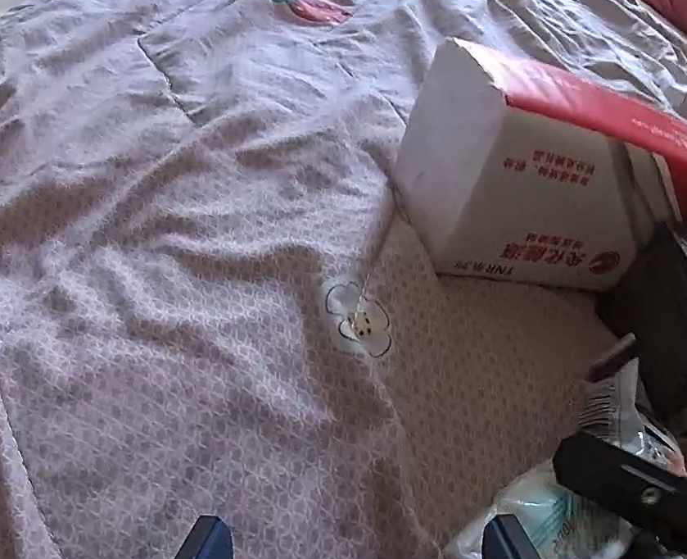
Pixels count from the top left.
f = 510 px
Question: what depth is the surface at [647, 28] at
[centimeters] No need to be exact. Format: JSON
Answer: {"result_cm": 58}

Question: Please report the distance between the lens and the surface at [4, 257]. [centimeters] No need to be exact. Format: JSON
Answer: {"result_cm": 16}

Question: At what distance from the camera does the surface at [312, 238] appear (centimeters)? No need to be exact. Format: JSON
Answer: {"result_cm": 19}

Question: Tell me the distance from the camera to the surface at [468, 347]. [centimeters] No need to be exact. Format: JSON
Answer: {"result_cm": 18}

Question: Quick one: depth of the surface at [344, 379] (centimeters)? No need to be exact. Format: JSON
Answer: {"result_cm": 16}

